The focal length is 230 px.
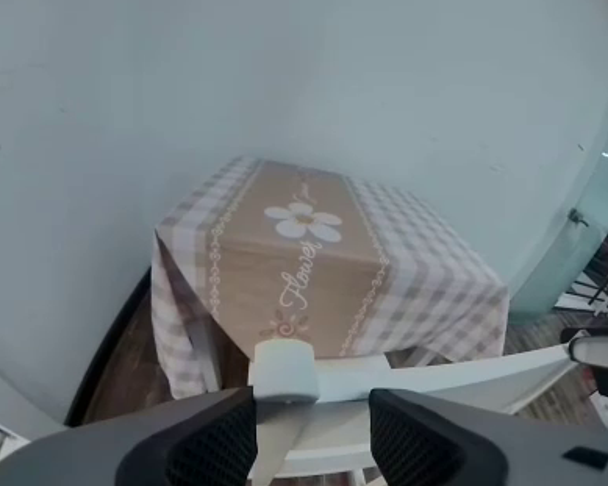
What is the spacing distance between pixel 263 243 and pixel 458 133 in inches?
41.01

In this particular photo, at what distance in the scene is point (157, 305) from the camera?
0.443 m

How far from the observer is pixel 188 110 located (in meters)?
0.860

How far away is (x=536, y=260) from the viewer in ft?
4.025

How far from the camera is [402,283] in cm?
45.6

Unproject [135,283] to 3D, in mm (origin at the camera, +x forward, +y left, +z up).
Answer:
(1088, 886, -190)

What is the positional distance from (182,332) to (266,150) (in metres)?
0.757

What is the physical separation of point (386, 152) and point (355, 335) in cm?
78.8

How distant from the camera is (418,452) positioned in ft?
0.169

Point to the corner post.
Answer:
(282, 372)

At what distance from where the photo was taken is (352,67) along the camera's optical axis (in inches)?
31.64

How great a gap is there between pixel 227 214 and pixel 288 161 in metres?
0.585

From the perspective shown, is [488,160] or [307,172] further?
[488,160]

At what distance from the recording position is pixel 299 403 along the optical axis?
0.276 feet

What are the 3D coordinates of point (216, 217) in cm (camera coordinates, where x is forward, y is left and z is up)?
(45.3, 17.1, 5.1)

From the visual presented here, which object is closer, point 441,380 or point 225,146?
point 441,380

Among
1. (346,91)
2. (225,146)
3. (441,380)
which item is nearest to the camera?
(441,380)

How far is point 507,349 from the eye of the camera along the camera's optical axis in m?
1.275
